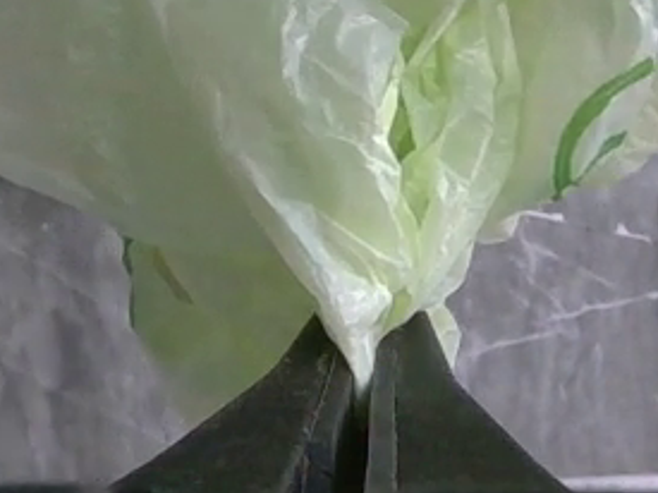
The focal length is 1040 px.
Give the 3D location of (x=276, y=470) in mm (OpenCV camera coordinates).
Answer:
(-4, 18, 86)

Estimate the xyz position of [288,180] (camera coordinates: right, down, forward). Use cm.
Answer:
(-0.4, -0.8, 12.1)

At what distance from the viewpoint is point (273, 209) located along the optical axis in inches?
4.69

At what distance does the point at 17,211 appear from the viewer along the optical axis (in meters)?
0.366

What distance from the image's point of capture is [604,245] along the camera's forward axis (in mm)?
648

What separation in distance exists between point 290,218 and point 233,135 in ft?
0.041

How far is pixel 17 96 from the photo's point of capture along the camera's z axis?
0.526 feet

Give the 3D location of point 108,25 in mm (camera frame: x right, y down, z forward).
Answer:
(-30, -31, 144)

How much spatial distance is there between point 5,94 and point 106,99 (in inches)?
0.89

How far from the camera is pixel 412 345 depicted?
0.395 feet

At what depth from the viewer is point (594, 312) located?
629 millimetres

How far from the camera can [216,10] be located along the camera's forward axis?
12.6 cm

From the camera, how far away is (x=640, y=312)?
2.194 feet

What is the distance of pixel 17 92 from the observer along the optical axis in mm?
160
